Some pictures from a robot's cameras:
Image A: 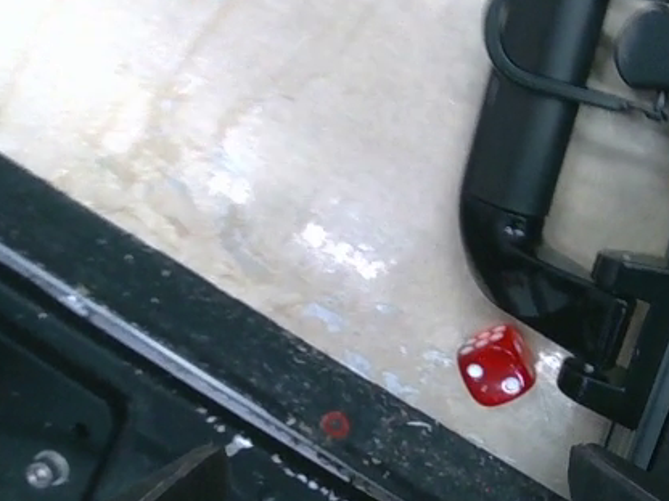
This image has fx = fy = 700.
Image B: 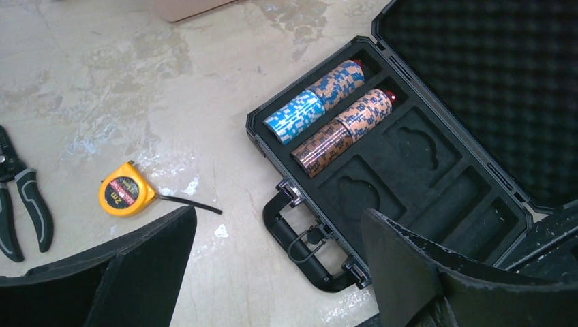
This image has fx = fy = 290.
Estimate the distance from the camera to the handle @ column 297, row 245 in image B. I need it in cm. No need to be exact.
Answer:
The handle @ column 297, row 245 in image B sits 36 centimetres from the camera.
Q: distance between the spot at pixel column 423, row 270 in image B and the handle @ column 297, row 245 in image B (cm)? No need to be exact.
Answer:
The straight-line distance between the spot at pixel column 423, row 270 in image B and the handle @ column 297, row 245 in image B is 29 centimetres.
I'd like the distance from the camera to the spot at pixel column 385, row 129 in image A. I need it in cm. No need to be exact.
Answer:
Seen from the camera, the spot at pixel column 385, row 129 in image A lies at a depth of 20 centimetres.
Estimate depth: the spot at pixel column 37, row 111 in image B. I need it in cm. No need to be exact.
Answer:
From where the picture was taken, the spot at pixel column 37, row 111 in image B is about 39 centimetres away.
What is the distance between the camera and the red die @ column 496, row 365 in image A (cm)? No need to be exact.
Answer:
The red die @ column 496, row 365 in image A has a depth from the camera of 19 centimetres.
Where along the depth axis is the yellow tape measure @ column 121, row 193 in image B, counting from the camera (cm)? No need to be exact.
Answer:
The depth of the yellow tape measure @ column 121, row 193 in image B is 36 centimetres.
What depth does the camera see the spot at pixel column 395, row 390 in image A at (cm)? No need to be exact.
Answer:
Measured from the camera, the spot at pixel column 395, row 390 in image A is 22 centimetres away.
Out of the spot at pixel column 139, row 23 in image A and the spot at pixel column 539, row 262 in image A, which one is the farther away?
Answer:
Looking at the spot at pixel column 139, row 23 in image A and the spot at pixel column 539, row 262 in image A, the one further back is the spot at pixel column 139, row 23 in image A.
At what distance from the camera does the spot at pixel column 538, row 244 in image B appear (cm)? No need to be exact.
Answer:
The camera's distance to the spot at pixel column 538, row 244 in image B comes out to 41 centimetres.
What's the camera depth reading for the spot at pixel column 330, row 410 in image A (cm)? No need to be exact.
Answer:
The spot at pixel column 330, row 410 in image A appears at a camera distance of 23 centimetres.
